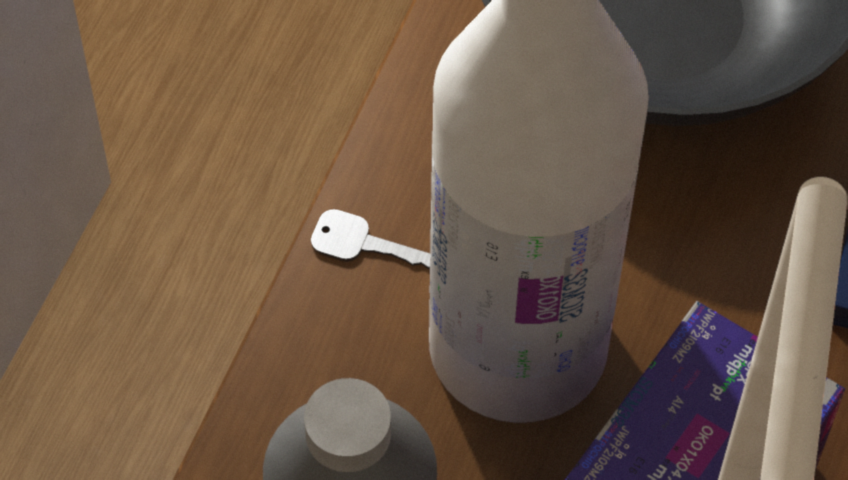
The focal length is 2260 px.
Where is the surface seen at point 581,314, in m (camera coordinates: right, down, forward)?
(0.061, 0.029, 0.872)

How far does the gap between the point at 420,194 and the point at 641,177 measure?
0.098m

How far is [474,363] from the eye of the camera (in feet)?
2.974

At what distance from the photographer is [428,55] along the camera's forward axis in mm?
1035

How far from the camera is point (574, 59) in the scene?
0.753 m

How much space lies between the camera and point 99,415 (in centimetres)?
172.7

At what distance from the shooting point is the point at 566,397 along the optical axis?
0.930 metres

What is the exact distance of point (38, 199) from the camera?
169.1cm

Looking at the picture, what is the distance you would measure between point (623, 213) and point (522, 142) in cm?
7.6

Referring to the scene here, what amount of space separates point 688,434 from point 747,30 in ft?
0.827

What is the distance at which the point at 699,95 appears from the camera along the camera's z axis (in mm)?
1017

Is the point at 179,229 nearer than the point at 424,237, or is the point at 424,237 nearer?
the point at 424,237

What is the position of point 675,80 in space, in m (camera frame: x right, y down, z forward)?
(0.114, -0.072, 1.024)

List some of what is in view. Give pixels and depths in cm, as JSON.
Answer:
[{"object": "key", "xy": [357, 240], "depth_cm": 98.0}]

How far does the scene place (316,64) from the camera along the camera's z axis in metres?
1.896

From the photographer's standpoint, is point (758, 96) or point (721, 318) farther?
point (758, 96)

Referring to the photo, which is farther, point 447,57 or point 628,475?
point 628,475

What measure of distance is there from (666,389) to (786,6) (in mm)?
248
